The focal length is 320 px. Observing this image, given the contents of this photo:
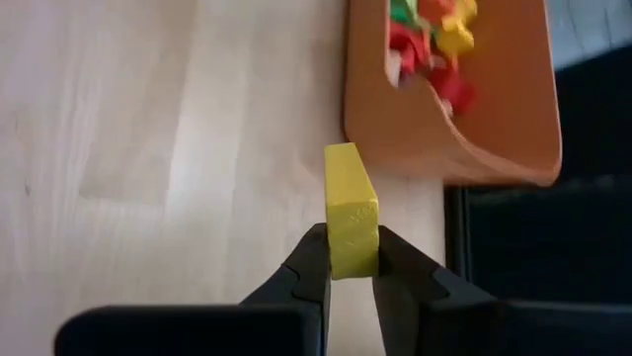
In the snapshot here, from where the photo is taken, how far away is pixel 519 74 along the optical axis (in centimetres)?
33.6

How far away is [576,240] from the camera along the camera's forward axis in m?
1.07

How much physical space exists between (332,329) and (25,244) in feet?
0.71

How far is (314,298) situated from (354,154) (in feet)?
0.26

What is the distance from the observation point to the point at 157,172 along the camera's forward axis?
0.709ft

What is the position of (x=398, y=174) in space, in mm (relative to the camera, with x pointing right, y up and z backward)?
(82, 5, -327)

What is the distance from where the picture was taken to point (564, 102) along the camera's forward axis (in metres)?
1.21

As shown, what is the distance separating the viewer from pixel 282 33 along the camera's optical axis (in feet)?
0.95

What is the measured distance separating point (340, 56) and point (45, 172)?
0.850 feet

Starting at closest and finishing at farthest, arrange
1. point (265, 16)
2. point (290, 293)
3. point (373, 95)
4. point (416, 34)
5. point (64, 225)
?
point (290, 293)
point (64, 225)
point (373, 95)
point (265, 16)
point (416, 34)

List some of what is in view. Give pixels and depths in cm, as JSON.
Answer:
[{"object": "yellow block", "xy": [352, 210], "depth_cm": 8.5}]

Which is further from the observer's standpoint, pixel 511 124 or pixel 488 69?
pixel 488 69

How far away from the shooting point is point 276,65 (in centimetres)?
28.2

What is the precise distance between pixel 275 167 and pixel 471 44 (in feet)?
0.86

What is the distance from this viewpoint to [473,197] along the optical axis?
38.2 centimetres

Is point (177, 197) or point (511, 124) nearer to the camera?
point (177, 197)

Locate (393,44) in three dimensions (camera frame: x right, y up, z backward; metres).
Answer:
(0.078, 0.138, -0.329)

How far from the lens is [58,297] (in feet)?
0.58
